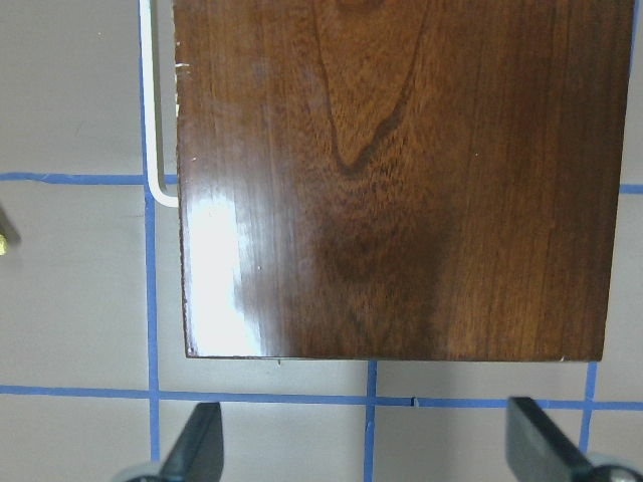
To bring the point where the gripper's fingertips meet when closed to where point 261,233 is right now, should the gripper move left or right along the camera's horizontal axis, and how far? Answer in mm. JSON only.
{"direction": "left", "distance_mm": 50}

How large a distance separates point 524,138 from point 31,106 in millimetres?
476

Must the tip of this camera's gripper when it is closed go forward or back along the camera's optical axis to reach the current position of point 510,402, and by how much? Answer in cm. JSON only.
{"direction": "back", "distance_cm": 1.9}

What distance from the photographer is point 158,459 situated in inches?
20.88

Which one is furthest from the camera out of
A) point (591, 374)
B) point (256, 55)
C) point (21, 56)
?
point (591, 374)

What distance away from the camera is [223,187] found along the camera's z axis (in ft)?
0.91

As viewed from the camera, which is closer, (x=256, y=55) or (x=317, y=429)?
(x=256, y=55)

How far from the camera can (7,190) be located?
492mm

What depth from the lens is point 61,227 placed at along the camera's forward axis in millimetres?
497

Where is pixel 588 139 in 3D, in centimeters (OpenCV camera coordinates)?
(15.4, -6.1, 27.1)

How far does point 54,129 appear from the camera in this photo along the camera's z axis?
48.3 cm

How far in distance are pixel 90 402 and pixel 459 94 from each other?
50.0 cm

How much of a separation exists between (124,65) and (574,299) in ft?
1.50

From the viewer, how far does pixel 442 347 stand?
290mm

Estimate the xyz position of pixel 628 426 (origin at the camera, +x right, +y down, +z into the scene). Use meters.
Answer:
(0.341, 0.206, 0.519)

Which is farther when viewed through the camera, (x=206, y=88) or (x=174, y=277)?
(x=174, y=277)

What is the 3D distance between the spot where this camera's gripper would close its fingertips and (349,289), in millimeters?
128

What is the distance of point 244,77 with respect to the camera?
10.51 inches

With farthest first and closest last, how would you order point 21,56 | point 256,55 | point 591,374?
1. point 591,374
2. point 21,56
3. point 256,55

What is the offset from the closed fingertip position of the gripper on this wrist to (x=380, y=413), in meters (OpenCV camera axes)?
(0.050, 0.133, 0.360)

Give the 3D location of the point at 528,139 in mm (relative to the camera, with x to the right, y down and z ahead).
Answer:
(119, -61, 271)

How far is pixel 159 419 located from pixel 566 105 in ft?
1.63

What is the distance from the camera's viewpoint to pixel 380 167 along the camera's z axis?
0.28 metres

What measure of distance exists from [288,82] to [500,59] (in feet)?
0.40

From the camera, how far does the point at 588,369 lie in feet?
1.67

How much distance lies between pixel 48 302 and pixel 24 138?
0.580 feet

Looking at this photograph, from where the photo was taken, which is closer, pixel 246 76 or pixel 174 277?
pixel 246 76
